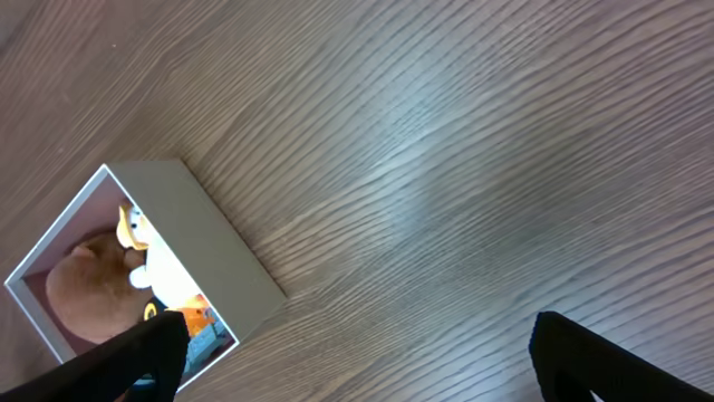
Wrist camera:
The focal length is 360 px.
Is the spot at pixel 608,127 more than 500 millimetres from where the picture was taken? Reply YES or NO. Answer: NO
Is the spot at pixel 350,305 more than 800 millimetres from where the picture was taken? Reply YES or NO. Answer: NO
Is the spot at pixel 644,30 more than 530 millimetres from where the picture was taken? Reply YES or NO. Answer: NO
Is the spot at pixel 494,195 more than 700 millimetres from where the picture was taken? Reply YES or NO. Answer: NO
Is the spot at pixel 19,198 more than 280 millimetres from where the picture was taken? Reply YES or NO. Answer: YES
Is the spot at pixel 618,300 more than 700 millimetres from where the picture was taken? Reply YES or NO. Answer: NO
